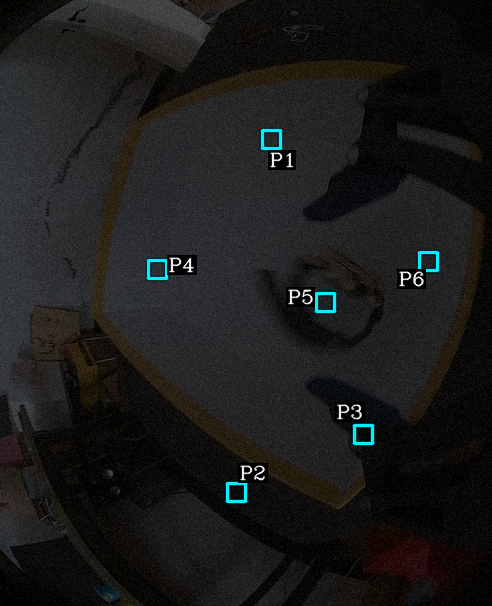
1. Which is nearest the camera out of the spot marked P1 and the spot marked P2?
The spot marked P1.
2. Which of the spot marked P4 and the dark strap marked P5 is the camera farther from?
The spot marked P4.
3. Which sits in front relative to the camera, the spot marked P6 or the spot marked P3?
The spot marked P3.
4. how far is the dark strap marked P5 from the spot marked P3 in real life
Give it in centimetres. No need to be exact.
14 cm.
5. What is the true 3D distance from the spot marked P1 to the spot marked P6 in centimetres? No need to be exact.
20 cm.
